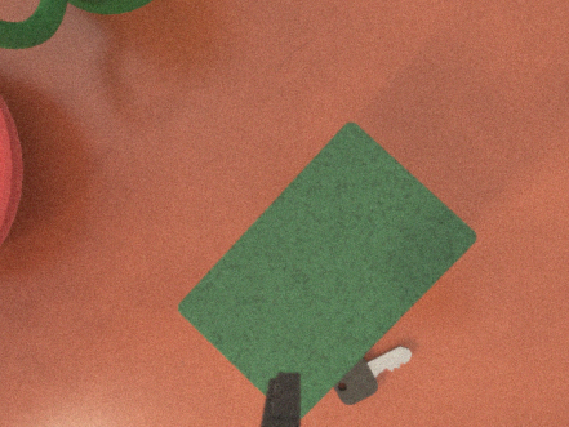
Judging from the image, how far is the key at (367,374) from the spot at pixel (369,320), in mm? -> 46 mm.
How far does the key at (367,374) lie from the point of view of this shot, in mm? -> 184 mm.
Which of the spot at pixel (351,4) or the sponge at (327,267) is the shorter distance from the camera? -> The sponge at (327,267).
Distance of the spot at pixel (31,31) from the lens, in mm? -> 159 mm.
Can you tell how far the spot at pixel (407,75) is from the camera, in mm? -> 183 mm.
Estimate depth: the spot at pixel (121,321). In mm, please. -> 198 mm.
